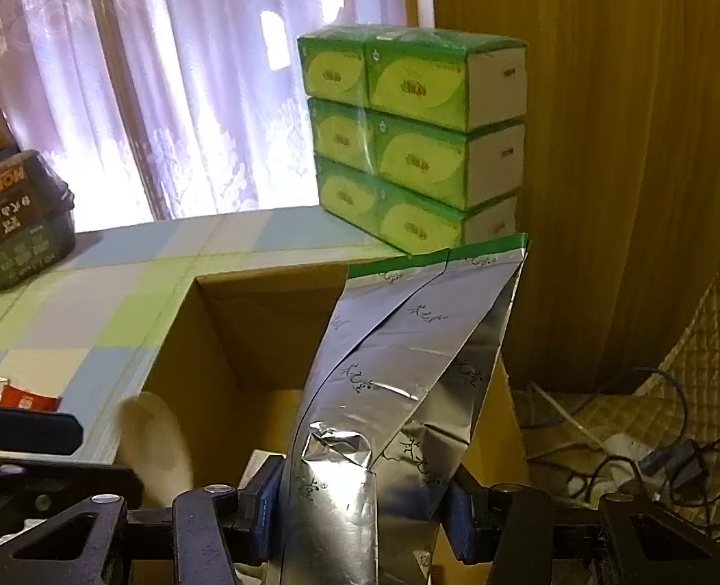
<question>Under 4 centimeters from the camera, the pouch at (404, 376)?
(a) Yes
(b) No</question>
<answer>b</answer>
<question>Work out which of the point at (202, 174) and the point at (462, 93) is closer to the camera.
(a) the point at (462, 93)
(b) the point at (202, 174)</question>
<answer>a</answer>
<question>How much distance separates the camera from the point at (376, 289)?
(a) 27.3 centimeters
(b) 14.8 centimeters</question>
<answer>b</answer>
<question>how far away is the point at (651, 453) from the camera in this shot
(a) 31.5 centimeters
(b) 100.6 centimeters
(c) 56.3 centimeters</question>
<answer>c</answer>
<question>Where along the depth axis is the point at (653, 211), counting from the camera?
(a) 125.3 centimeters
(b) 68.6 centimeters</question>
<answer>b</answer>
<question>Checking: how far is the point at (316, 245) from my camera right now?
(a) 39.3 centimeters
(b) 63.9 centimeters
(c) 103.8 centimeters
(d) 168.8 centimeters</question>
<answer>b</answer>
